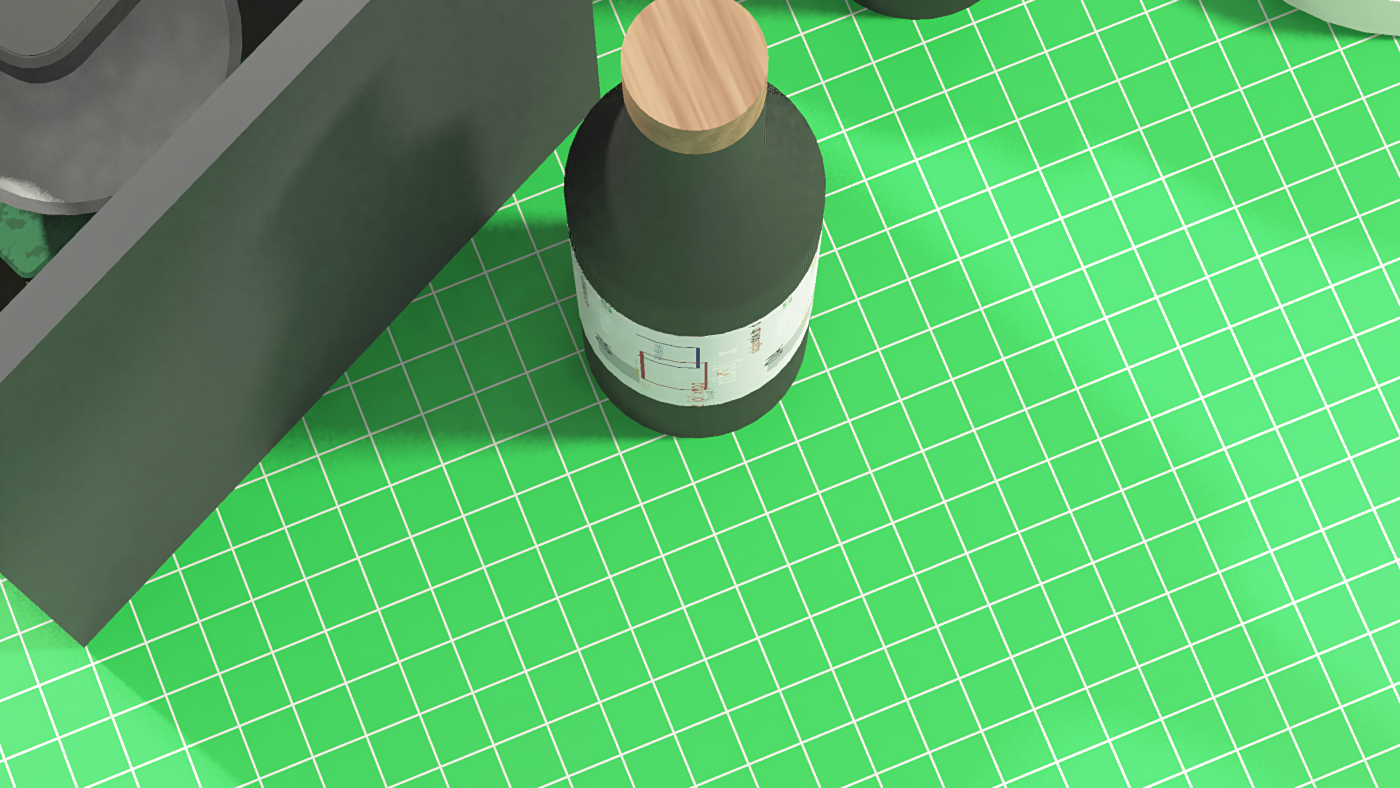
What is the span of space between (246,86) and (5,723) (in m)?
0.258

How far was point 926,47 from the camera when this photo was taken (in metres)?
0.973

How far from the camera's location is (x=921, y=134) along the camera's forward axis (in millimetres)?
967

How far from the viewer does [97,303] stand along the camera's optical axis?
74.1 centimetres

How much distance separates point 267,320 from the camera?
2.806 feet

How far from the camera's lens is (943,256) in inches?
37.80

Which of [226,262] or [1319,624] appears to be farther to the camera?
[1319,624]

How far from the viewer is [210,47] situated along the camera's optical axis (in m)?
0.839

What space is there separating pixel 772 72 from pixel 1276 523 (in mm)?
181

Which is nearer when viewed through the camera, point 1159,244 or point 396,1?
point 396,1

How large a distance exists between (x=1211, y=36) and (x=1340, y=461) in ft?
0.398

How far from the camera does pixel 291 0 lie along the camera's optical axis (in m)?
0.972

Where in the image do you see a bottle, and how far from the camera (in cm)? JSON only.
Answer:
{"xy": [695, 224], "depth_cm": 78.5}

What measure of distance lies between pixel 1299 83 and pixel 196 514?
1.038ft

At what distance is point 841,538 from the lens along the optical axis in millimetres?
943

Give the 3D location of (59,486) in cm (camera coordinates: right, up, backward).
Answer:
(-14.5, -2.1, -81.3)

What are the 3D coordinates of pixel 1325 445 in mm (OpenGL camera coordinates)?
(165, -14, -949)

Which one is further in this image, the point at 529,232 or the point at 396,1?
the point at 529,232
